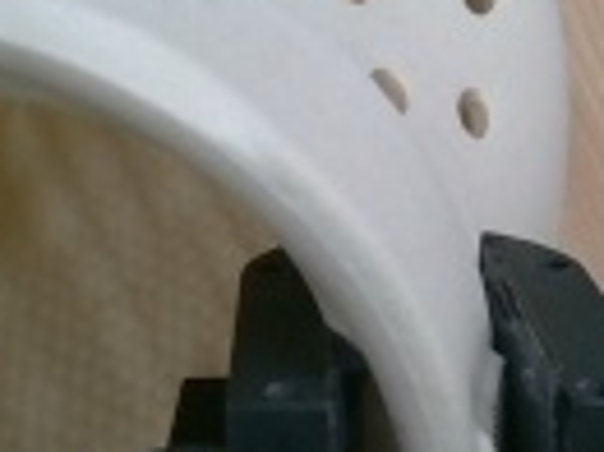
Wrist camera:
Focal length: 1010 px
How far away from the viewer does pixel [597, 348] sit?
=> ~8.1 centimeters
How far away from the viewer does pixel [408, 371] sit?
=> ~7.9 centimeters
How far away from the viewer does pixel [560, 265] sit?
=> ~10.1 centimeters
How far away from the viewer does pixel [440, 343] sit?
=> ~8.0 centimeters
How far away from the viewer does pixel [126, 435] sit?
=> ~17.1 centimeters
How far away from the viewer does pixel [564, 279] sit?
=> ~9.5 centimeters
